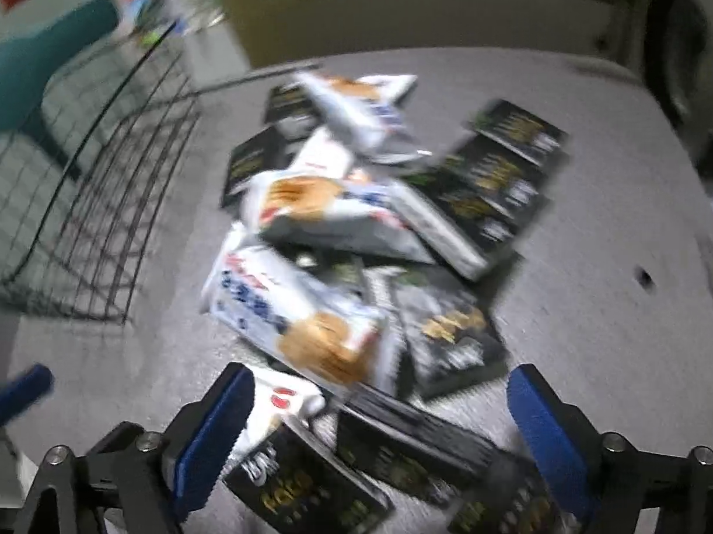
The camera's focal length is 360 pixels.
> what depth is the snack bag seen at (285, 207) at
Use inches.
about 7.6 in
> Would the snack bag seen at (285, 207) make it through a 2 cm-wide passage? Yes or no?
no
